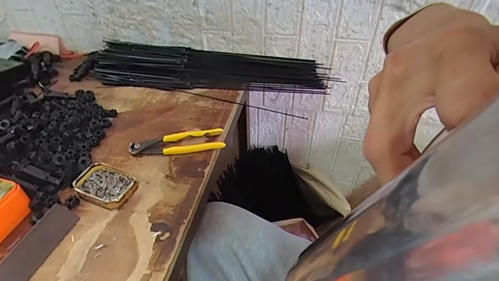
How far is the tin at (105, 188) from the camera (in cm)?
46.3
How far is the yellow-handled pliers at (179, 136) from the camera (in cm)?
53.7
